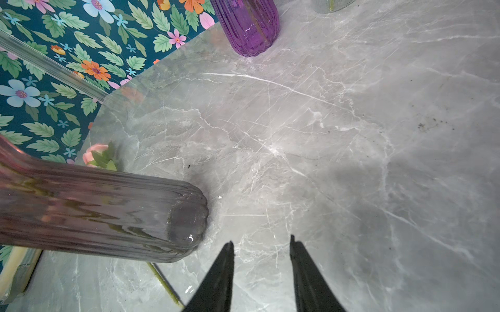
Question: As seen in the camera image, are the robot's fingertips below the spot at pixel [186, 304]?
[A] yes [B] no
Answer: B

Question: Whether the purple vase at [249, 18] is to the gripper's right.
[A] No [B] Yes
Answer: A

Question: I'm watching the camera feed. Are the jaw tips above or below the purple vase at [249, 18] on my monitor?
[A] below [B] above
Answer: A

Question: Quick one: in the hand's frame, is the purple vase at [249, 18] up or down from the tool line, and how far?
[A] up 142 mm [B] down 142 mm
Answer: A

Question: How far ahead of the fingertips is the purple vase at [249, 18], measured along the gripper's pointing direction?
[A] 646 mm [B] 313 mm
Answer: B

